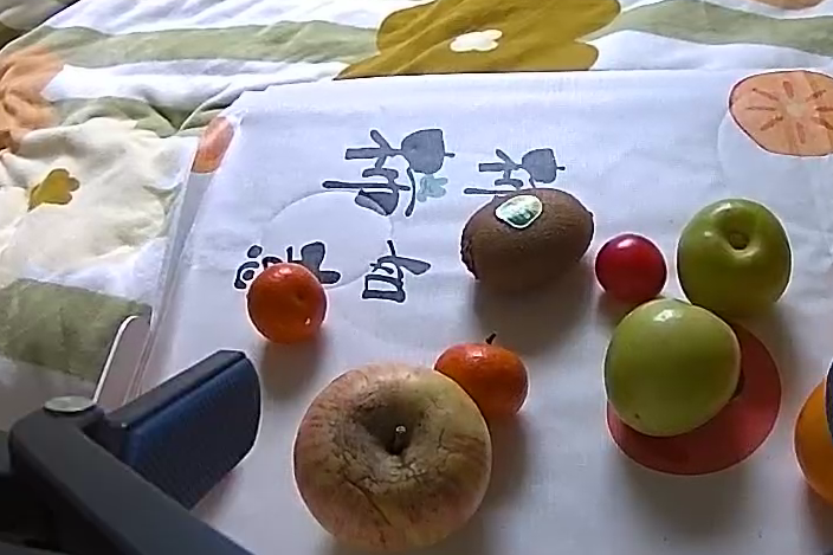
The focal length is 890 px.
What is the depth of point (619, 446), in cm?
34.6
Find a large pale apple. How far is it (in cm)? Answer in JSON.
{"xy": [389, 444], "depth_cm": 29.3}
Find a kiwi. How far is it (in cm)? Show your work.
Location: (521, 241)
Edges: (473, 275), (577, 200)
Span in pixels = sqrt((577 - 473)**2 + (275 - 200)**2) = 128 px
True span ~ 5.9 cm
Depth = focal length * true span / span in pixels = 890 * 5.9 / 128 = 41.0 cm
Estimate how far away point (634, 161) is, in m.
0.48
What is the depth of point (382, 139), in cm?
49.8
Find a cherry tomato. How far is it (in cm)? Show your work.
Location: (632, 268)
Edges: (598, 252), (662, 284)
Span in pixels = sqrt((662 - 598)**2 + (284 - 252)**2) = 72 px
True span ~ 3.3 cm
Depth = focal length * true span / span in pixels = 890 * 3.3 / 72 = 40.8 cm
